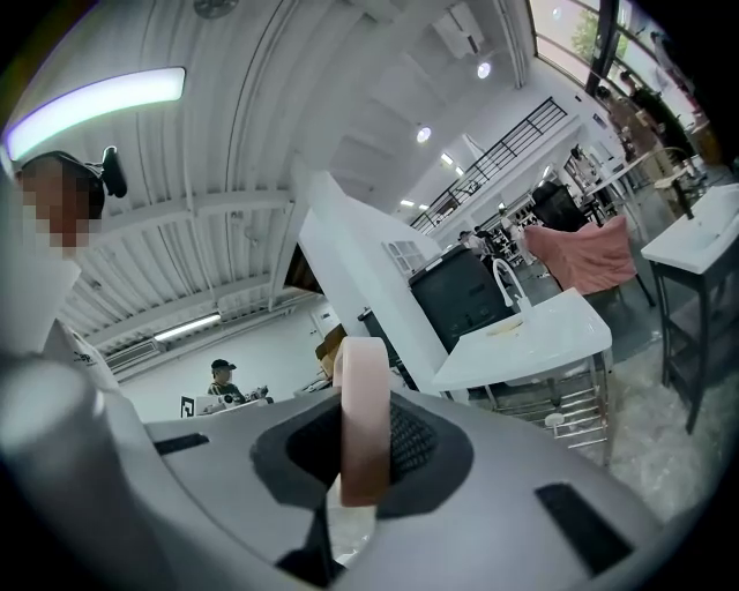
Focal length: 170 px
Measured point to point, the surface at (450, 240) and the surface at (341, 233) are 5.47 m apart.
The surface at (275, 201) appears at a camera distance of 1.52 m.
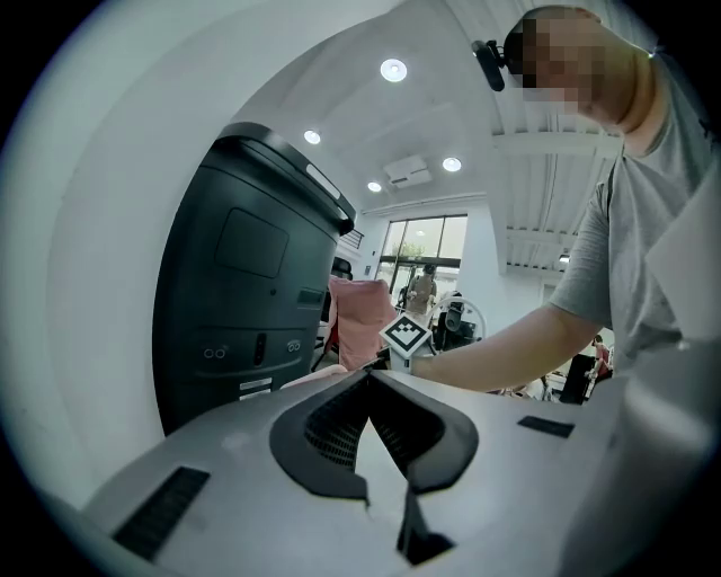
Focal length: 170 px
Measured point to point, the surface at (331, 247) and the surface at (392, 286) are 6.21 m apart.
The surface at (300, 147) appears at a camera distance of 4.34 m.
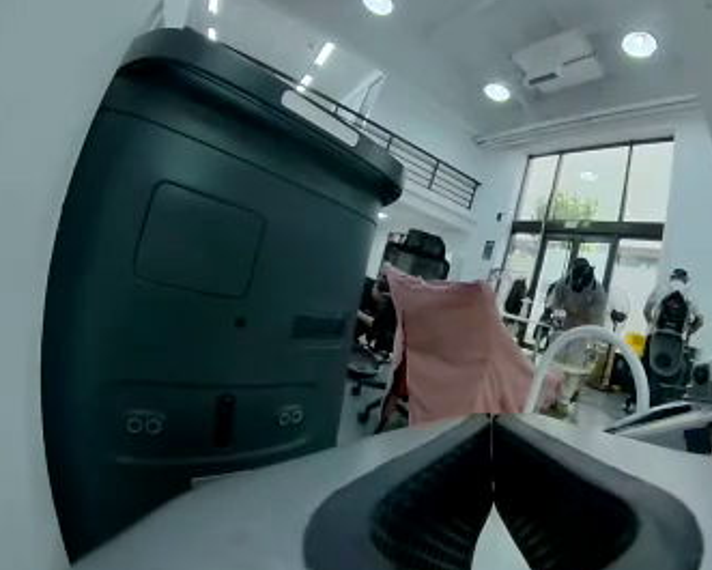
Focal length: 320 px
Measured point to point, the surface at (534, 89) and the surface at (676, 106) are 2.57 m apart.
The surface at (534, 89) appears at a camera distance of 4.65 m.
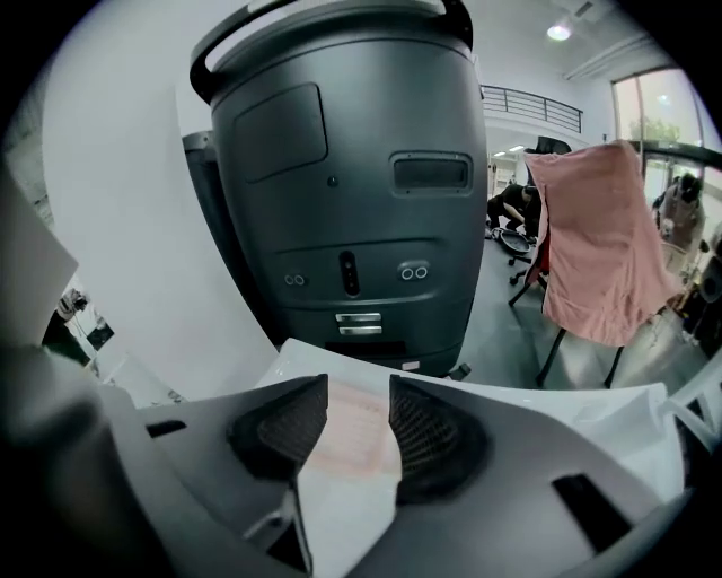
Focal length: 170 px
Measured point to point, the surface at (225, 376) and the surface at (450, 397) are 0.46 m apart.
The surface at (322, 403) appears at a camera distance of 0.09 m.
